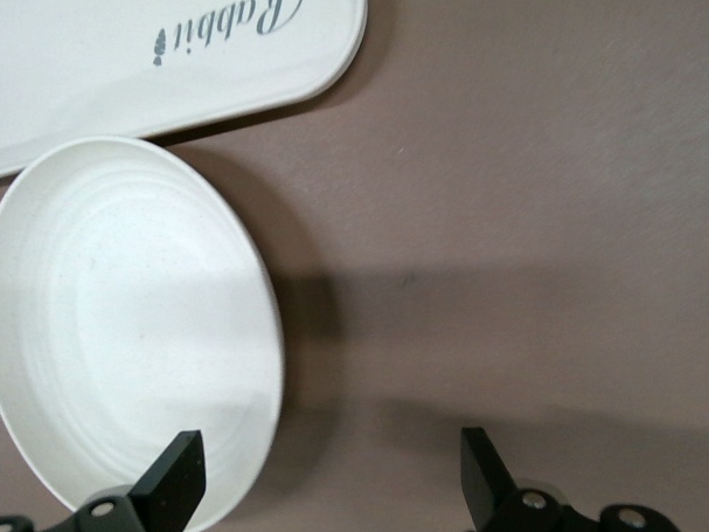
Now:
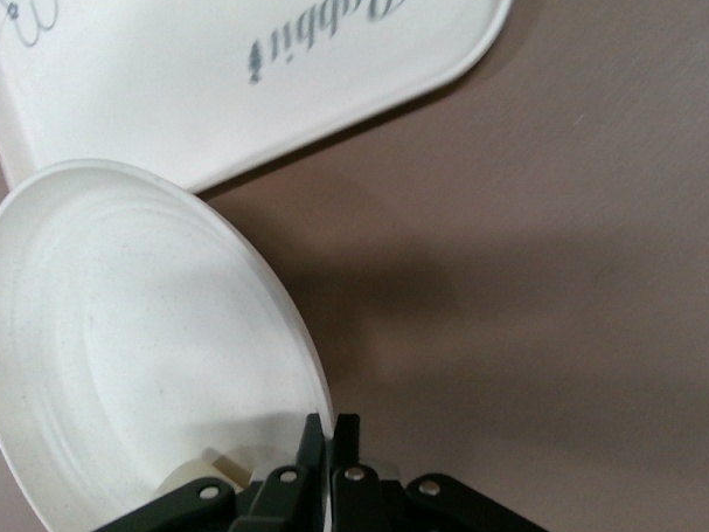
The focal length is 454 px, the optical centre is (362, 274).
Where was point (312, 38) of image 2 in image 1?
[210, 37]
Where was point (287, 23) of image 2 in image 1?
[191, 20]
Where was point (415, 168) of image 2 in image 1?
[277, 165]
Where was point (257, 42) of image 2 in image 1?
[164, 30]
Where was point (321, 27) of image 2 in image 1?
[218, 30]
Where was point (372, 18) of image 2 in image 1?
[259, 31]
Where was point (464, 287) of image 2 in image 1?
[302, 272]
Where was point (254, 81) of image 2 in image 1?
[157, 62]
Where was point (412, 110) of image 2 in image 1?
[282, 115]
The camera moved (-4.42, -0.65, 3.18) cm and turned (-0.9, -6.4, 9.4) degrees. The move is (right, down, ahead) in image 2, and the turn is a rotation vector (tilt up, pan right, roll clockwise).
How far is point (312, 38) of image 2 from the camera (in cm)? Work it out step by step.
Match in image 1: (210, 37)
Lens distortion: small
With the camera's turn undone = (210, 37) rotated by (0.9, 6.4, -9.4) degrees = (228, 60)
Parallax in x = 228 - 312 = -84 px
Pixels from centre = 228 - 362 = -134 px
Depth = (focal length · move right - pixels from centre · move ahead) / parallax = (454 · (-4.42) - (-134) · 3.18) / (-84) = (-2006.68 - (-426.12)) / (-84) = -1580.56 / (-84) = 18.8 cm
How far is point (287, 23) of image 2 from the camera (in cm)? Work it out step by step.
Match in image 1: (191, 20)
Lens distortion: small
With the camera's turn undone = (191, 20) rotated by (0.9, 6.4, -9.4) degrees = (208, 47)
Parallax in x = 208 - 287 = -79 px
Pixels from centre = 208 - 362 = -154 px
Depth = (focal length · move right - pixels from centre · move ahead) / parallax = (454 · (-4.42) - (-154) · 3.18) / (-79) = (-2006.68 - (-489.72)) / (-79) = -1516.96 / (-79) = 19.2 cm
